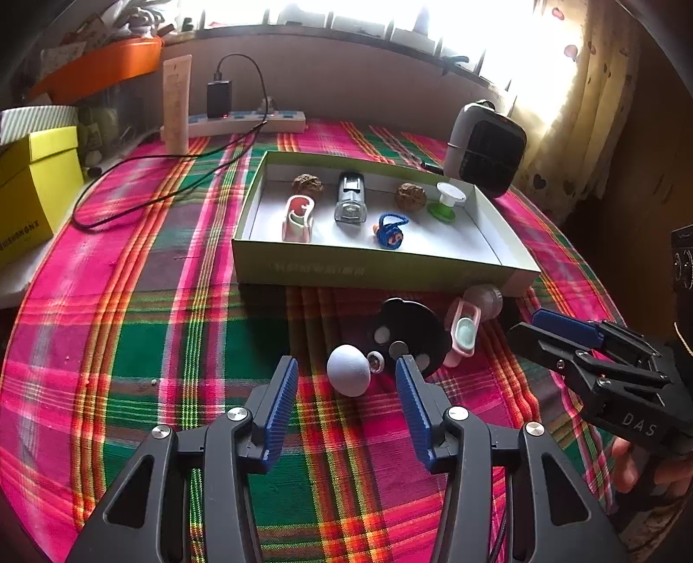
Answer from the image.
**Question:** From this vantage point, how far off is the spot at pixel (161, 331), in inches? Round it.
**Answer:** 5 in

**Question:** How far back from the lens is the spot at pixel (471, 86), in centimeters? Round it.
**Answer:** 49 cm

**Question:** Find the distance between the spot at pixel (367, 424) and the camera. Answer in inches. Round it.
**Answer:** 5 in

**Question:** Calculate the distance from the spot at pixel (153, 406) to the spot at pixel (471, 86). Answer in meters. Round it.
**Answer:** 0.85 m

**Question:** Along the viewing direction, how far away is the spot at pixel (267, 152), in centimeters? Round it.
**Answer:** 22 cm

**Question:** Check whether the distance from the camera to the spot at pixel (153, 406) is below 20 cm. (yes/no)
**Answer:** yes

